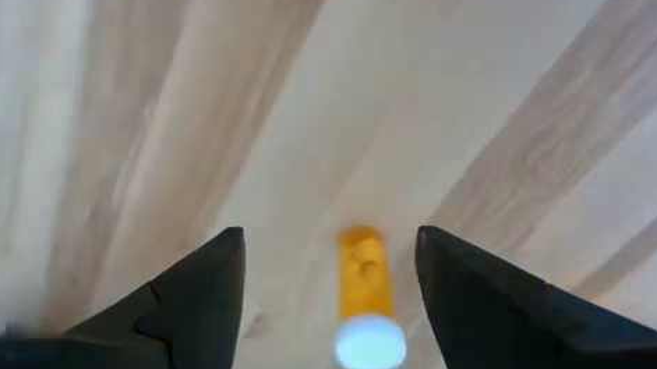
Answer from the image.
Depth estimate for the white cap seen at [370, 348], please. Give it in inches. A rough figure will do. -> Around 7 in.
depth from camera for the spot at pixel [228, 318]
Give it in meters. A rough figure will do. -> Around 0.09 m.
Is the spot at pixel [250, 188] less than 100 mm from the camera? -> Nope.
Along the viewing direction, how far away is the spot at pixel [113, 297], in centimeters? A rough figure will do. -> Around 25 cm.
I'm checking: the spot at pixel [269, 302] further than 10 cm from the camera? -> Yep.
